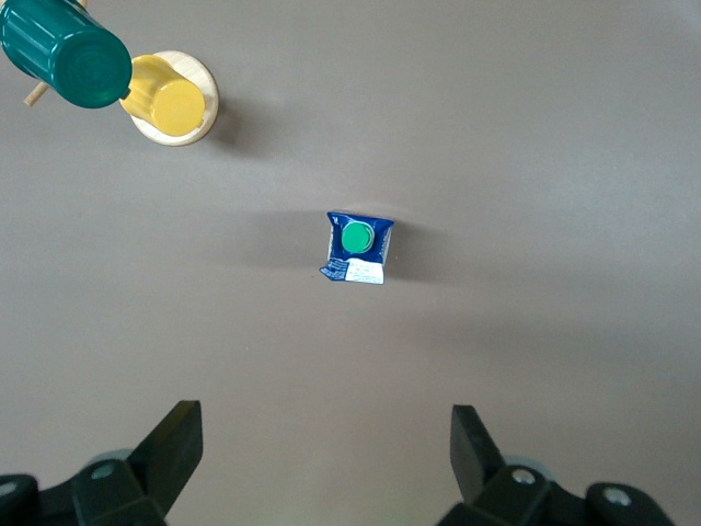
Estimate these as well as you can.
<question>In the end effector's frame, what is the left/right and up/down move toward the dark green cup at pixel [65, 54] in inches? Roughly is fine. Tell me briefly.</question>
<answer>8 inches to the left and 8 inches up.</answer>
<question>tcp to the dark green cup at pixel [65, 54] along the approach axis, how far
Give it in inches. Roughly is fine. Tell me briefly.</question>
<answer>7 inches or so.</answer>
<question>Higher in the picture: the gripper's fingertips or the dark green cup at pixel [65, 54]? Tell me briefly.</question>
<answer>In the picture, the dark green cup at pixel [65, 54] appears higher than the gripper's fingertips.</answer>
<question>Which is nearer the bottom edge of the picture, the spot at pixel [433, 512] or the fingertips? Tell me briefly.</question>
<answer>The spot at pixel [433, 512] is nearer the bottom of the picture than the fingertips.</answer>
